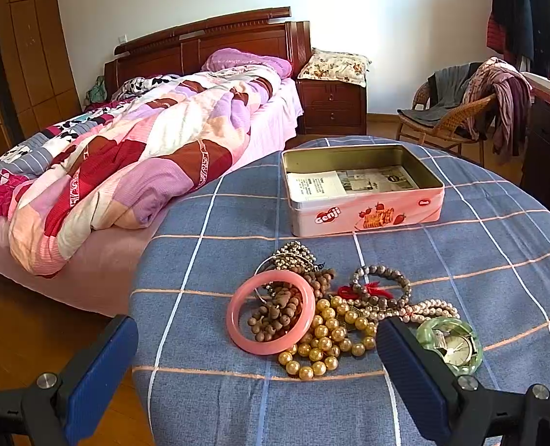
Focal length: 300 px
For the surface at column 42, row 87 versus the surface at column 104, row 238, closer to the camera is the surface at column 104, row 238.
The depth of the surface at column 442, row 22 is 1.78 m.
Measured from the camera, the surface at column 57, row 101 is 2.51 m away.
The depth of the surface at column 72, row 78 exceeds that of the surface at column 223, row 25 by 0.55 m.
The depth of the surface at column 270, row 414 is 0.18 m.
